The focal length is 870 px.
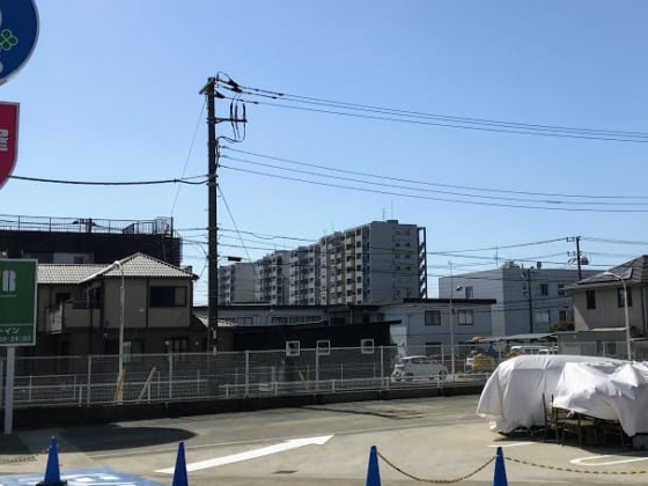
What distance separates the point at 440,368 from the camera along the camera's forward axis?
3944 centimetres

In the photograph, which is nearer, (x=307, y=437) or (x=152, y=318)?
(x=307, y=437)

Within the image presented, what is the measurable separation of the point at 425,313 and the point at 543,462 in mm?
63245

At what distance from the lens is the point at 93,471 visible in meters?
18.5

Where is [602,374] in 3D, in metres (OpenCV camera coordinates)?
(5.83, 2.76, 17.98)

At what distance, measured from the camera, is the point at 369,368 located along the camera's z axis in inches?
1391

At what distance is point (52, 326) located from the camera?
168ft

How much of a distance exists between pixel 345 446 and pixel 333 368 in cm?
1330

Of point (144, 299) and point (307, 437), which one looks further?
point (144, 299)

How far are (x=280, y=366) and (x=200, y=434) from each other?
8.78 m

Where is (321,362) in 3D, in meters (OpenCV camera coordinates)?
(-0.06, 4.63, 34.42)

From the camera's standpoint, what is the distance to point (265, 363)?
3325 cm

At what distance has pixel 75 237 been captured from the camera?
81152mm

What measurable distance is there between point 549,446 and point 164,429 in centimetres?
1229

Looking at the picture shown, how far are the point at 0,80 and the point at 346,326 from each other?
28103 millimetres

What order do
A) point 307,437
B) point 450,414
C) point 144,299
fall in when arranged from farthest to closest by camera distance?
1. point 144,299
2. point 450,414
3. point 307,437

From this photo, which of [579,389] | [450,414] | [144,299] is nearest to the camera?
[579,389]

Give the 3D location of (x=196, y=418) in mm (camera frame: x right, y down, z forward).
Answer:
(-4152, 5763, 29880)

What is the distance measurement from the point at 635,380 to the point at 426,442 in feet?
18.7

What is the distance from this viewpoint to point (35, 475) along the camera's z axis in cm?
1815

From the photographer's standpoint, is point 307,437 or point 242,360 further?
point 242,360

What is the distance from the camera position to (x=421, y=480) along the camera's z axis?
1503cm

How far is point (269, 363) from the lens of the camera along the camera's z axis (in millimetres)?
33367
